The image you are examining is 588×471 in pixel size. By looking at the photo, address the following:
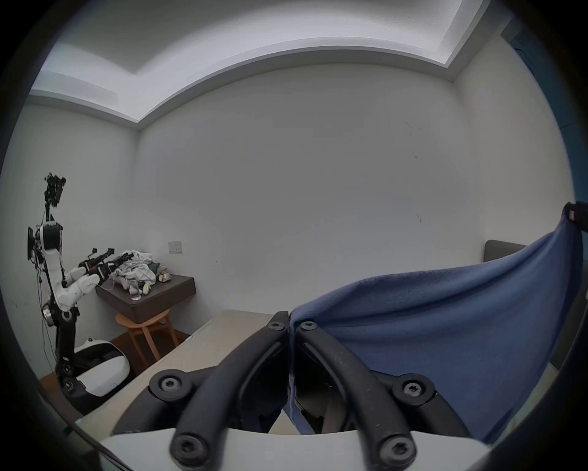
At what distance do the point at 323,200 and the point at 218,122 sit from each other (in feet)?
3.294

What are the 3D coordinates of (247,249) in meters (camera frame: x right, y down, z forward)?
(-0.302, 0.084, 1.107)

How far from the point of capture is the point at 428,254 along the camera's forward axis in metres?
0.890

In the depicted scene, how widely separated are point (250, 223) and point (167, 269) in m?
0.965

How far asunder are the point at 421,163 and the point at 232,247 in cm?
135.6

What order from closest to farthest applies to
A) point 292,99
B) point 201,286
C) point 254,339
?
point 254,339 < point 292,99 < point 201,286

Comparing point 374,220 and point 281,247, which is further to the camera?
point 281,247

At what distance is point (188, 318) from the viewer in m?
1.306

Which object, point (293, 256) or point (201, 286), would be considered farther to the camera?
point (201, 286)

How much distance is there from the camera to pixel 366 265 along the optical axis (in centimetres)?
97.5

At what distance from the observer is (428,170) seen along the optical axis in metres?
0.840

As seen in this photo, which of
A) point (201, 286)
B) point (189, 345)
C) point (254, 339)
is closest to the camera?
point (254, 339)

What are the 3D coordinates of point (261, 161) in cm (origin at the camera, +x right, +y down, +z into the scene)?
(-21.2, -47.8, 103.7)

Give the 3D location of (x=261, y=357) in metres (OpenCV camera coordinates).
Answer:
(-0.014, 0.051, 0.062)

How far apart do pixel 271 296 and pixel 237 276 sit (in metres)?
0.272

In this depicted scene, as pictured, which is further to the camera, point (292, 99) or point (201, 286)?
point (201, 286)

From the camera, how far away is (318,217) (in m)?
1.004

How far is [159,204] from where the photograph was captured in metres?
1.245

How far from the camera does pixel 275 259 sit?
1.077 m

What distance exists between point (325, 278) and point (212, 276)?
811mm

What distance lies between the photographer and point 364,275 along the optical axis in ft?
3.222

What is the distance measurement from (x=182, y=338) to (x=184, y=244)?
96.4 cm

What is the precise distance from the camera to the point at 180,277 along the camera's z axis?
122.2 centimetres
